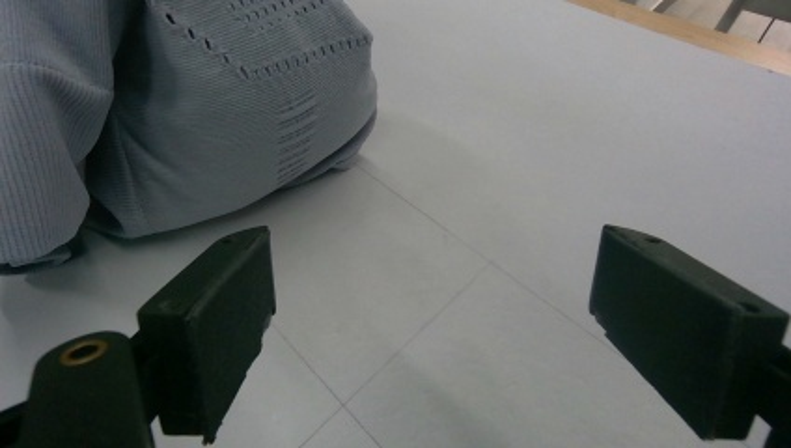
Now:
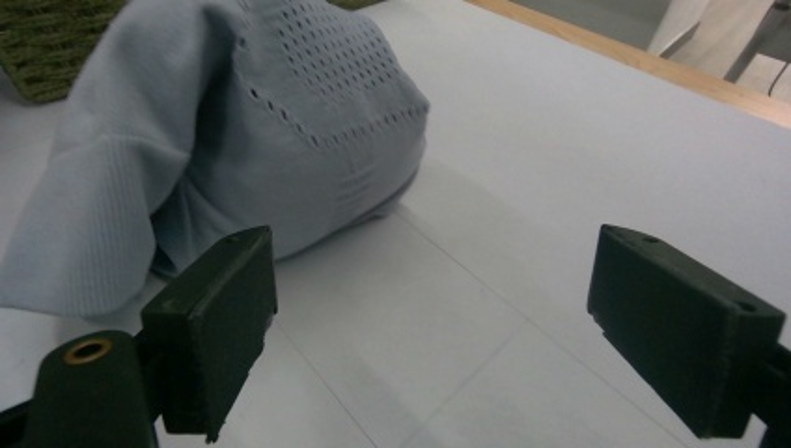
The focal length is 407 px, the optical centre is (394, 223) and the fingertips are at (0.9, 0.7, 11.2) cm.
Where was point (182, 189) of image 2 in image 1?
[118, 137]
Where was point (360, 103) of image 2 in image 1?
[292, 31]
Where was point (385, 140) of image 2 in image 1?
[324, 74]
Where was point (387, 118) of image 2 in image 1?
[323, 48]
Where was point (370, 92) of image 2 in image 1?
[301, 19]
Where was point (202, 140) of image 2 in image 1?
[126, 79]
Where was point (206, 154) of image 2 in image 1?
[136, 96]
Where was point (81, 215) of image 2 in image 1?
out of view
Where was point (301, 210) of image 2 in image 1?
[242, 153]
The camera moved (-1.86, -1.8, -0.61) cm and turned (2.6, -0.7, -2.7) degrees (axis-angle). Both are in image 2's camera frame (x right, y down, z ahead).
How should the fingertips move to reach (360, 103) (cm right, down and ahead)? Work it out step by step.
In image 1: (292, 31)
Lens distortion: small
With the camera's turn undone = (292, 31) rotated by (-2.6, 0.7, 2.7) degrees = (308, 49)
Disparity in y = 49 - 103 = -54 px
Pixels from centre = 49 - 223 = -174 px
Depth = (focal length · move down - pixels from centre · move ahead) / disparity = (407 · (-1.8) - (-174) · (-0.61)) / (-54) = (-732.6 - 106.14) / (-54) = -838.74 / (-54) = 15.5 cm
Right of the camera = (x - centre x) · depth / focal length = (360 - 394) · 15.5 / 407 = -1.3 cm
Down from the camera = (y - centre y) · depth / focal length = (103 - 223) · 15.5 / 407 = -4.6 cm
From the fingertips = (right, down, depth) - fingertips = (-1.3, -4.6, 15.5) - (0.9, 0.7, 11.2) = (-2.2, -5.3, 4.3) cm
Would the fingertips close on that exact spot? no
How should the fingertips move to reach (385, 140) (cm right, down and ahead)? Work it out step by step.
In image 1: (324, 74)
Lens distortion: small
With the camera's turn undone = (324, 74) rotated by (-2.6, 0.7, 2.7) degrees = (337, 92)
Disparity in x = 337 - 385 = -48 px
Pixels from centre = 337 - 394 = -57 px
Depth = (focal length · move right - pixels from centre · move ahead) / disparity = (407 · (-1.86) - (-57) · (-0.61)) / (-48) = (-757.02 - 34.77) / (-48) = -791.79 / (-48) = 16.5 cm
Right of the camera = (x - centre x) · depth / focal length = (385 - 394) · 16.5 / 407 = -0.4 cm
Down from the camera = (y - centre y) · depth / focal length = (140 - 223) · 16.5 / 407 = -3.4 cm
From the fingertips = (right, down, depth) - fingertips = (-0.4, -3.4, 16.5) - (0.9, 0.7, 11.2) = (-1.3, -4.1, 5.3) cm
Would the fingertips close on that exact spot? no
